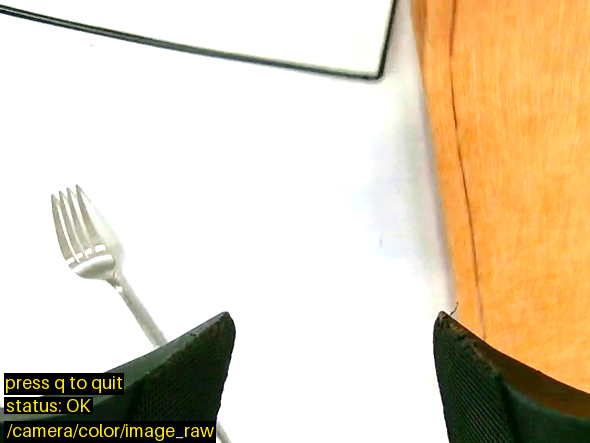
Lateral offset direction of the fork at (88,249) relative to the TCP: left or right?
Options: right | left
left
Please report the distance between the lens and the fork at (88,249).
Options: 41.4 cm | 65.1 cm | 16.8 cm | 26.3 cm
26.3 cm
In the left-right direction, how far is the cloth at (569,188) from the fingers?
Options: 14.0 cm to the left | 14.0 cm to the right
14.0 cm to the right
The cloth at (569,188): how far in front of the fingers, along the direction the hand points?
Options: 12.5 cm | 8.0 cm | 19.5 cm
12.5 cm
